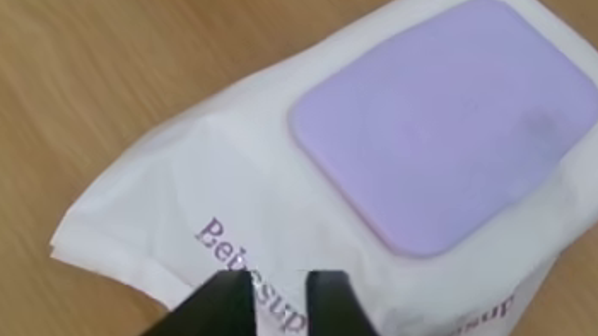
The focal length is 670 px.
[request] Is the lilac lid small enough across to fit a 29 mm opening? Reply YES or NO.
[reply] NO
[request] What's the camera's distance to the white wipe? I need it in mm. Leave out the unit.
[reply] 209
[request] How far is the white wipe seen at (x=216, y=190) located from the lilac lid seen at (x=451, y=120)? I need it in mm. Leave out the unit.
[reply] 81
